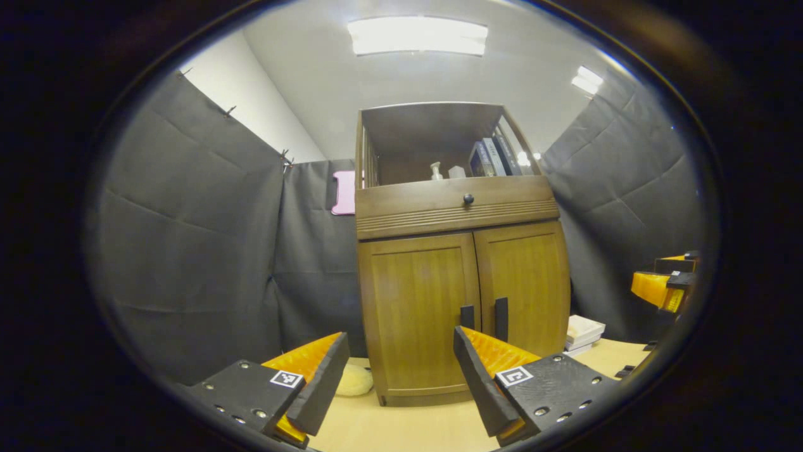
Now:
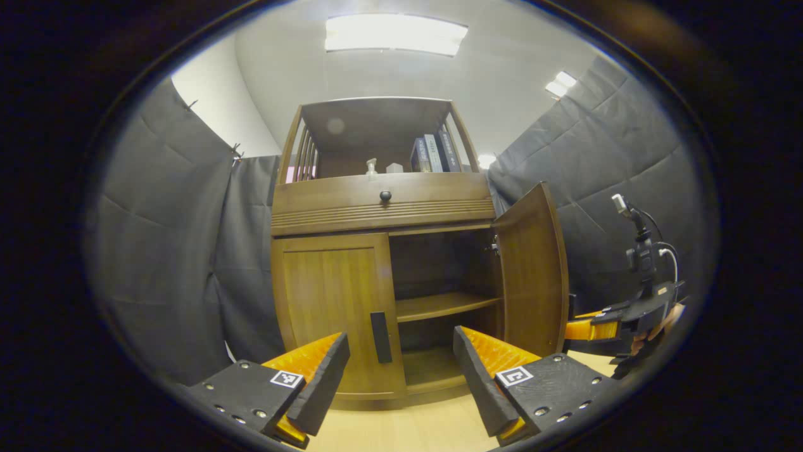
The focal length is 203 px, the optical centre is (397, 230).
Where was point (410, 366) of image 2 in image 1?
hidden
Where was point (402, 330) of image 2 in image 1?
hidden
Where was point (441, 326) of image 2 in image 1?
hidden
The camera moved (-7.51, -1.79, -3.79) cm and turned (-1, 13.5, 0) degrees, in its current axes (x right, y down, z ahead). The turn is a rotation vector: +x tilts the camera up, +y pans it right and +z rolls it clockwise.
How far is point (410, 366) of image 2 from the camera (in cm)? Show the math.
Match in image 1: hidden, so can't triangulate
Depth by eye ≈ 59.0 cm
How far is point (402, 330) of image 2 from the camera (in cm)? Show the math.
Match in image 1: hidden, so can't triangulate
Depth by eye ≈ 75.1 cm
